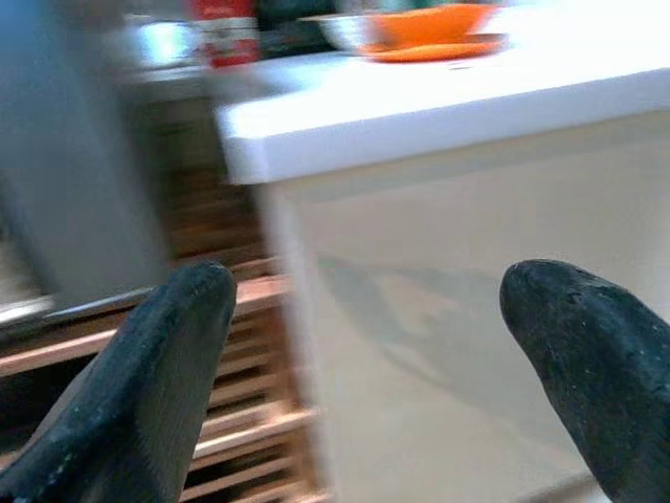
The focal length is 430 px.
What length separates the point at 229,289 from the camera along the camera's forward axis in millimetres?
100

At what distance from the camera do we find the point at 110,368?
6.1 cm

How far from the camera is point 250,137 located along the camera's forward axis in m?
0.297

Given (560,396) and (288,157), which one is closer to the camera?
(560,396)

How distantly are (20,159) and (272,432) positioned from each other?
1.230ft

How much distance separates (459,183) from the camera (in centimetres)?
36.1

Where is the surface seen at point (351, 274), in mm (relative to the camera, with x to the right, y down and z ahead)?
(14, 24, 377)

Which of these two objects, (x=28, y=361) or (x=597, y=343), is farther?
(x=28, y=361)

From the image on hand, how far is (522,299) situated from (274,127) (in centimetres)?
25.6

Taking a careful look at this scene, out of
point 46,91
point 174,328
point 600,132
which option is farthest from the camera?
point 600,132

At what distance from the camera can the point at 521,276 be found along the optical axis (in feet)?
0.296

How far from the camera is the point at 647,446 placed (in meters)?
0.061

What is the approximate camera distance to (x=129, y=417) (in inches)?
2.30

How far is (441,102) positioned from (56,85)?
0.925 feet

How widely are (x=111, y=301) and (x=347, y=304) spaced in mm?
208

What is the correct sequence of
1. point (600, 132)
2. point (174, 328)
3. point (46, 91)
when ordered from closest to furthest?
point (174, 328), point (46, 91), point (600, 132)

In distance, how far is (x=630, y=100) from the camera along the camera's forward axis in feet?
1.207

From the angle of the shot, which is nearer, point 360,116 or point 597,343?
point 597,343

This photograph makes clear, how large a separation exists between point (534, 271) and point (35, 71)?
0.346 m

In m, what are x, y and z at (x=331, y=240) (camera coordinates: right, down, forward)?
(-0.003, -0.005, 0.355)

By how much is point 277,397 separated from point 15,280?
0.985ft

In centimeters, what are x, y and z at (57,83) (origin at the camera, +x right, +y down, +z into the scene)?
(-19.7, -11.5, 29.9)

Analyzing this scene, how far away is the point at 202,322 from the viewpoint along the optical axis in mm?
82
